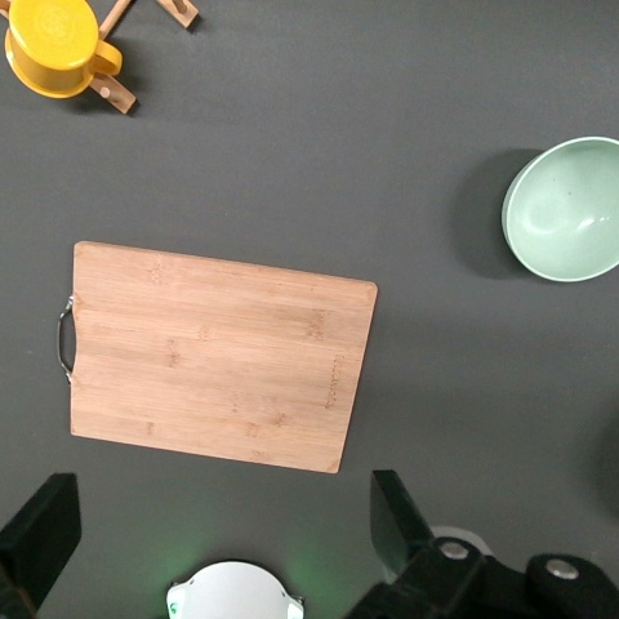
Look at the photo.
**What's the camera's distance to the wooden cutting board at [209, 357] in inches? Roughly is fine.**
The wooden cutting board sits about 22 inches away.

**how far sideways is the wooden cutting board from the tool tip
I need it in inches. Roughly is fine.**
My estimate is 2 inches left.

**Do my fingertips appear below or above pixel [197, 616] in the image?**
The fingertips appear above pixel [197, 616] in the image.

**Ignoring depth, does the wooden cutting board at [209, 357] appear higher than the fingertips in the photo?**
Yes.

